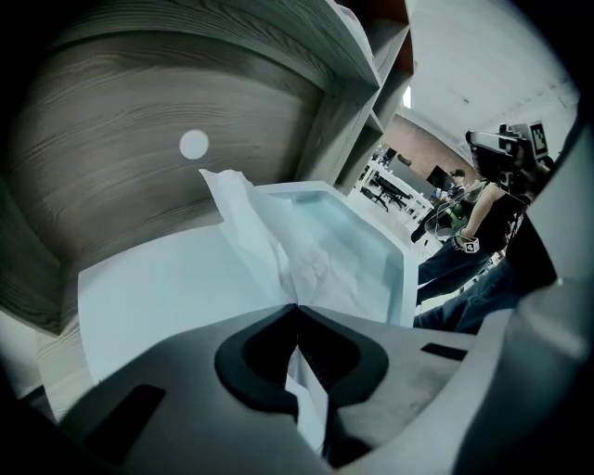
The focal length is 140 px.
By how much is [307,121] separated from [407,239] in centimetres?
53.0

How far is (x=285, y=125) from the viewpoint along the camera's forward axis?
27.9 centimetres

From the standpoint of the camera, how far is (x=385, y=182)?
2335 mm

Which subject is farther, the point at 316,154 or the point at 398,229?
the point at 398,229

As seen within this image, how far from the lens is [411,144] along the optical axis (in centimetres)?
306.5

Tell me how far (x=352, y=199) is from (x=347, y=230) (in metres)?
0.293

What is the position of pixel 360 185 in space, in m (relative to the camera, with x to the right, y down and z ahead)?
(1.174, -0.957, 2.329)

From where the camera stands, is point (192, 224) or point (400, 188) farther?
point (400, 188)

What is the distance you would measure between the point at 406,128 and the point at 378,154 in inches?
108.36

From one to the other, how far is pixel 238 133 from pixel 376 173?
300.7 cm

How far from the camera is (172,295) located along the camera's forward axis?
13.3 cm

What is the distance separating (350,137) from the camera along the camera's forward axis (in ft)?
0.953

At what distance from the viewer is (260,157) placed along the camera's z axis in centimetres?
30.0

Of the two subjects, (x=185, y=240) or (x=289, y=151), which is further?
(x=289, y=151)

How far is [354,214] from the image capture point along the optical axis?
1.017ft

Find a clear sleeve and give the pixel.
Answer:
(394, 270)

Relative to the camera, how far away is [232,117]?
188 millimetres

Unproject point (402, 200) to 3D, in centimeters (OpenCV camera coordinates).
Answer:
(295.2, -102.3, 328.3)
